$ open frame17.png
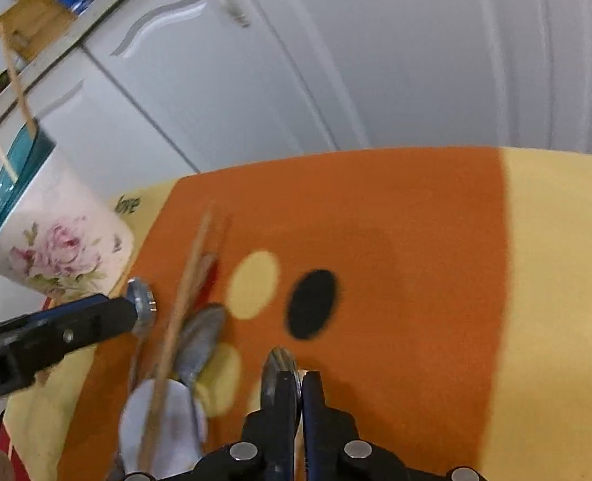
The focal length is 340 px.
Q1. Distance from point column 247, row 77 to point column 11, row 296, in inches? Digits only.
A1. 26.2

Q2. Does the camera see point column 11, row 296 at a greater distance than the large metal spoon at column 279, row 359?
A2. yes

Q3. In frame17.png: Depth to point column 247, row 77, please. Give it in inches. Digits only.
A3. 25.1

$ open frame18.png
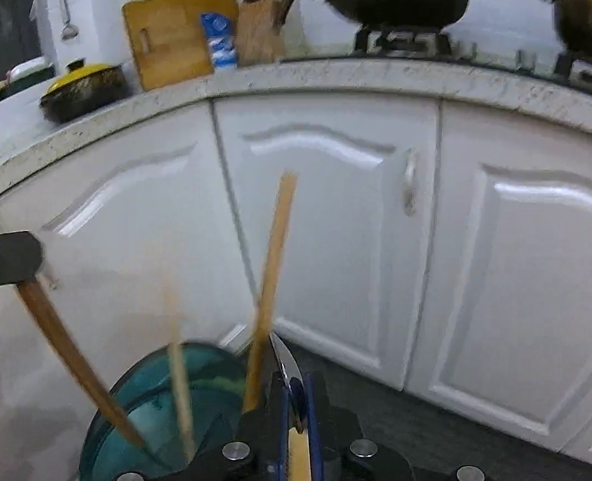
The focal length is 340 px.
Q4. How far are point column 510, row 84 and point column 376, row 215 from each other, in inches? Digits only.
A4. 12.4

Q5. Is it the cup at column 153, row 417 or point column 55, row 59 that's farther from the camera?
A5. point column 55, row 59

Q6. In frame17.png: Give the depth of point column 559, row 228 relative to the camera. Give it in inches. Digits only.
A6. 4.9

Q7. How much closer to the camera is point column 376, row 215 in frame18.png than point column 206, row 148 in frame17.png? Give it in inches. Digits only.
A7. 12.5

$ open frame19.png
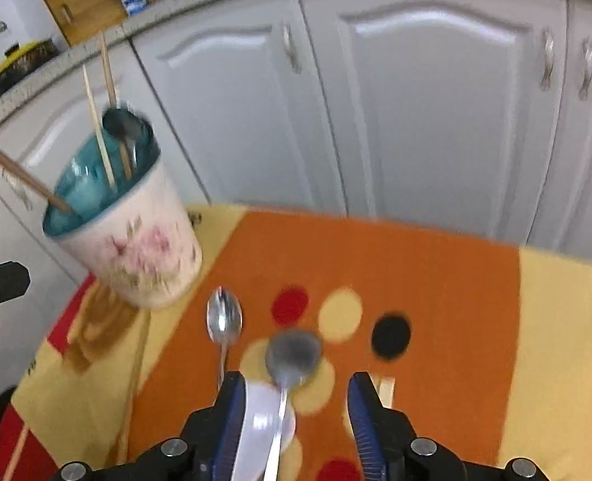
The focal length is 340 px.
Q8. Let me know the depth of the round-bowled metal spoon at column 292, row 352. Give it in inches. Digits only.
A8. 8.8

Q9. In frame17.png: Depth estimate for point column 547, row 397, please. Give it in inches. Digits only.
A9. 3.5

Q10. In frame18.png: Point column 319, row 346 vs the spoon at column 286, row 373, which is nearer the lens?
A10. spoon at column 286, row 373

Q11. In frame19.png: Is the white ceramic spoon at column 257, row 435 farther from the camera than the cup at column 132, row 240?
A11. no

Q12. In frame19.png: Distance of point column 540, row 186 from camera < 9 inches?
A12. no

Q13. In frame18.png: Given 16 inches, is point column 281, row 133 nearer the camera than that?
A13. no

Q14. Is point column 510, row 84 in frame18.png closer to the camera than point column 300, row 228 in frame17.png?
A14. no

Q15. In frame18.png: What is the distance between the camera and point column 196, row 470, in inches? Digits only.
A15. 2.4

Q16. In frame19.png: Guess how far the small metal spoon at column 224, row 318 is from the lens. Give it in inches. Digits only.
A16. 9.8

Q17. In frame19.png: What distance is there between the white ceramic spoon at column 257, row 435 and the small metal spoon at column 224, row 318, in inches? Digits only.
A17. 3.7

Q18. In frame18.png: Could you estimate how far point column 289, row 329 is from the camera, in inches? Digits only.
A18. 35.7

